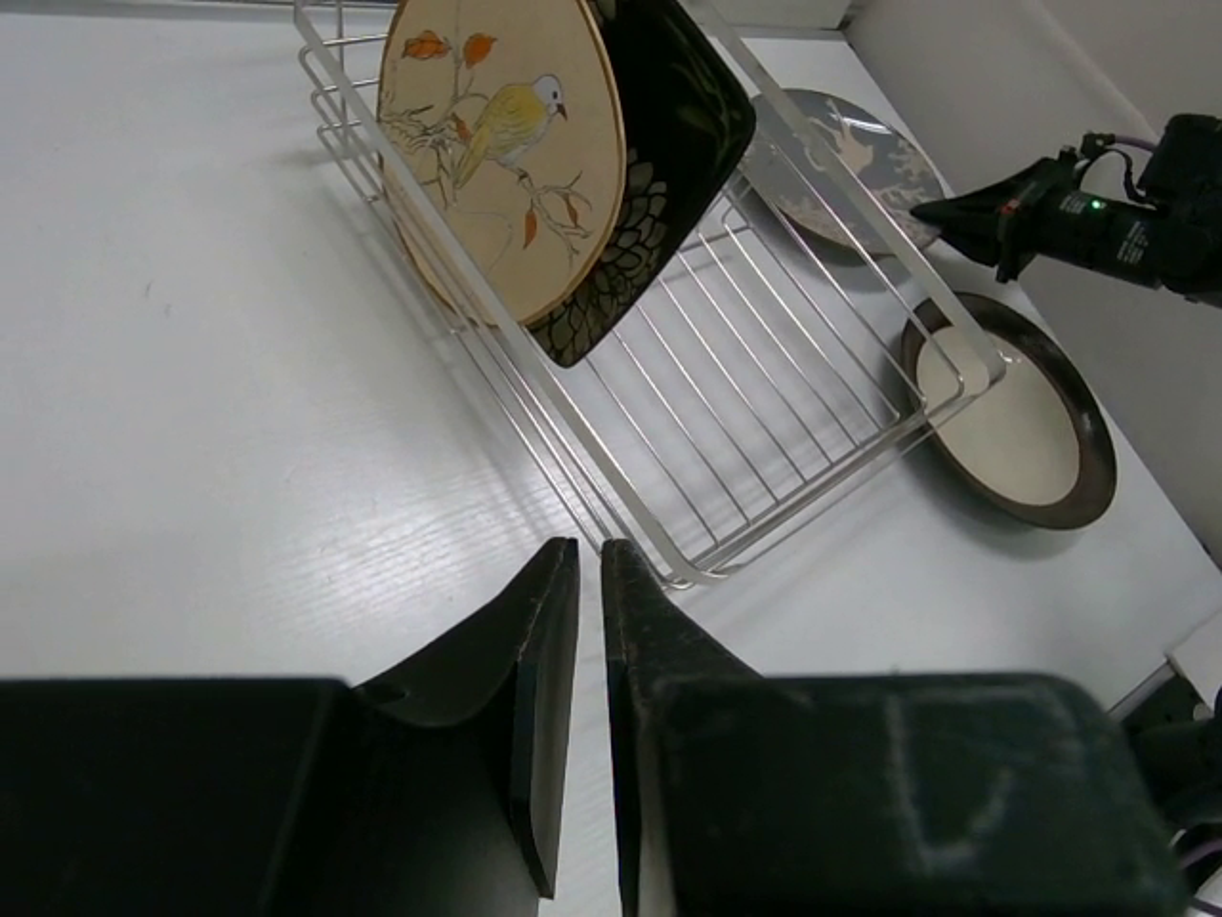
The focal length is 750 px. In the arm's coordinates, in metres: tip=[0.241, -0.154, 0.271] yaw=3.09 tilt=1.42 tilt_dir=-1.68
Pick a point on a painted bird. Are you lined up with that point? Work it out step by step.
Painted bird: pixel (516, 119)
Going straight down, the gripper lands at: (417, 752)
Gap right in the image ~ -0.004 m
Gap up in the image ~ 0.298 m
Image right, in the arm's axes = (cos(yaw), sin(yaw)) = (cos(3.09), sin(3.09)) = (-0.999, 0.052)
Image up, in the arm's axes = (-sin(yaw), cos(yaw)) = (-0.052, -0.999)
Move = gap right * image right + gap up * image up = -0.004 * (-0.999, 0.052) + 0.298 * (-0.052, -0.999) = (-0.011, -0.298) m
Target = tip + move = (0.241, -0.154) + (-0.011, -0.298) = (0.230, -0.452) m
Distance to move = sqrt((-0.011)**2 + (-0.298)**2) = 0.298 m
Lined up (within 0.02 m)? 0.298 >= 0.02, so no
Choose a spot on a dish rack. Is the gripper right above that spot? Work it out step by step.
Dish rack: pixel (749, 392)
Going straight down, the gripper lands at: (417, 752)
Gap right in the image ~ 0.206 m
Gap up in the image ~ 0.260 m
Image right, in the arm's axes = (cos(yaw), sin(yaw)) = (cos(3.09), sin(3.09)) = (-0.999, 0.052)
Image up, in the arm's axes = (-sin(yaw), cos(yaw)) = (-0.052, -0.999)
Move = gap right * image right + gap up * image up = 0.206 * (-0.999, 0.052) + 0.260 * (-0.052, -0.999) = (-0.219, -0.249) m
Target = tip + move = (0.241, -0.154) + (-0.219, -0.249) = (0.022, -0.403) m
Distance to move = sqrt((-0.219)**2 + (-0.249)**2) = 0.332 m
Lined up (within 0.02 m)? 0.332 >= 0.02, so no
